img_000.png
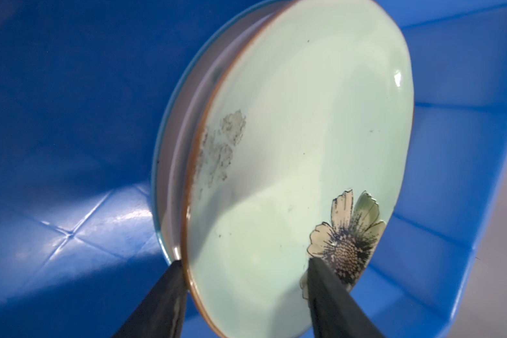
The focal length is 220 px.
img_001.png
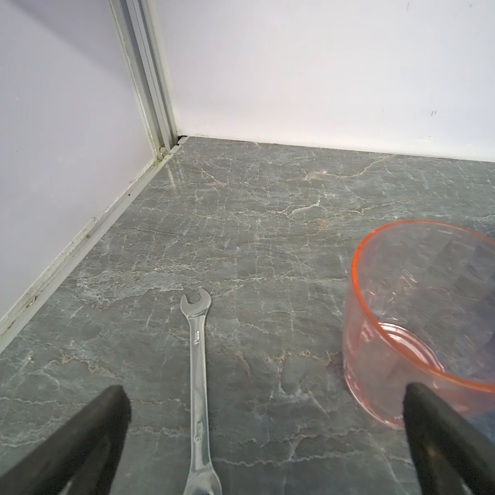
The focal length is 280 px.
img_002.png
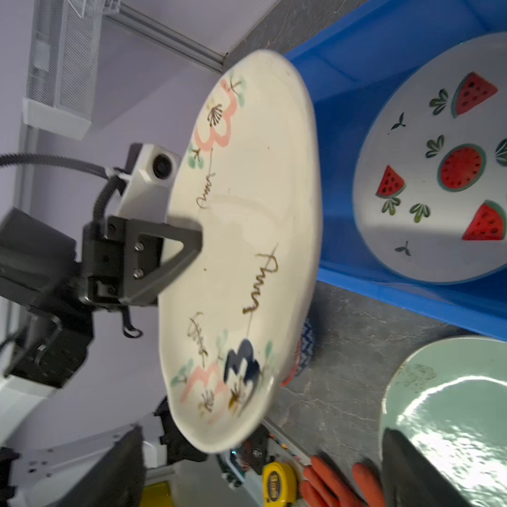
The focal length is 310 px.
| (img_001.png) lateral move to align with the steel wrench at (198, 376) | 4 cm left |
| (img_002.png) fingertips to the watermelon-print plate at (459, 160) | 30 cm |
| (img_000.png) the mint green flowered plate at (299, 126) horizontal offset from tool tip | 3 cm right |
